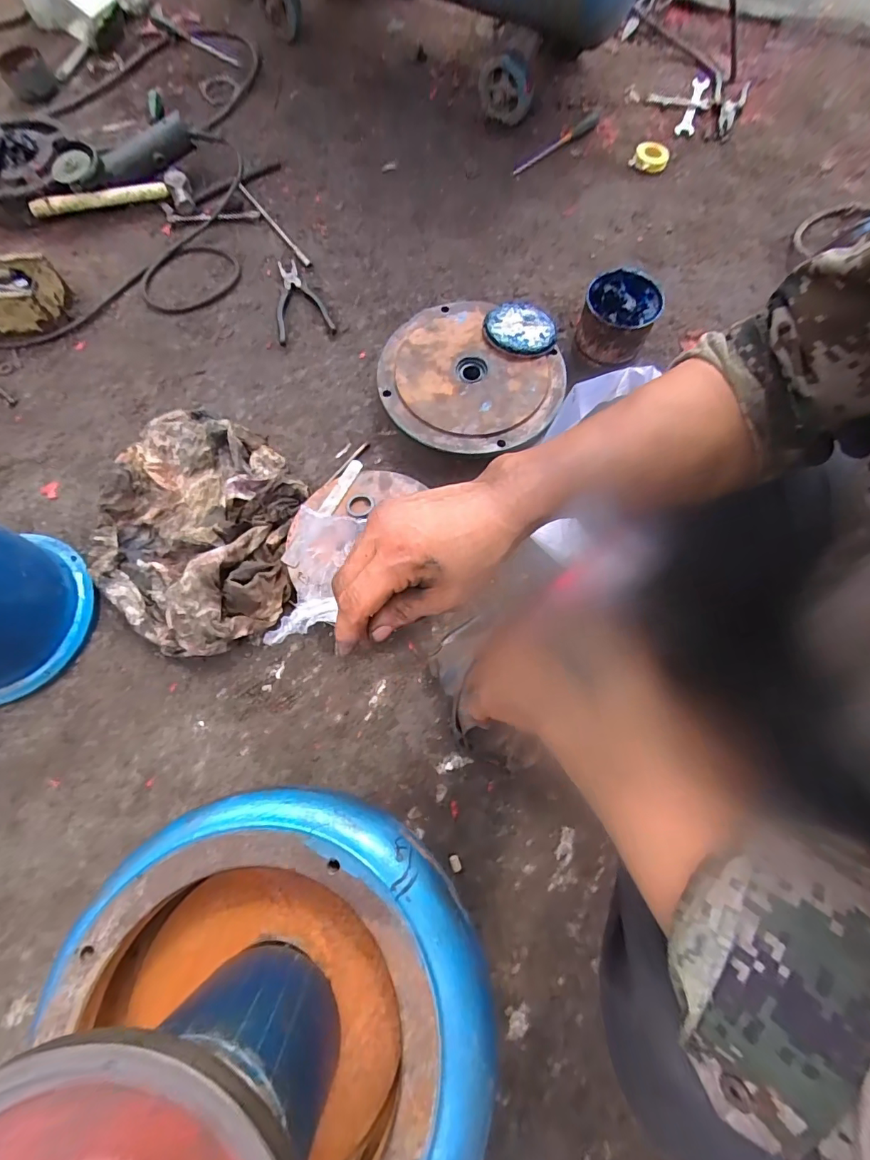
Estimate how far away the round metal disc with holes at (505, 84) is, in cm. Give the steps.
Edge pixels: (505, 51), (506, 127)
Physical size across the line of sight ≈ 14.4 cm
Size in the image = sqrt((506 - 505)^2 + (127 - 51)^2) = 76 px
Focal length ≈ 470 px
Distance = focal length * physical size / size in the image = 470 * 14.4 / 76 = 89.1 cm
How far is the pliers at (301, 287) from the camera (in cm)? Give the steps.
Edge pixels: (282, 262), (282, 347)
Physical size across the line of sight ≈ 15.9 cm
Size in the image = 347 - 262 = 85 px
Distance = focal length * physical size / size in the image = 470 * 15.9 / 85 = 87.9 cm
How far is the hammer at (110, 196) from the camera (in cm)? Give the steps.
Edge pixels: (32, 216), (189, 183)
Physical size across the line of sight ≈ 32.1 cm
Size in the image = sqrt((189 - 32)^2 + (216 - 183)^2) = 160 px
Distance = focal length * physical size / size in the image = 470 * 32.1 / 160 = 94.3 cm
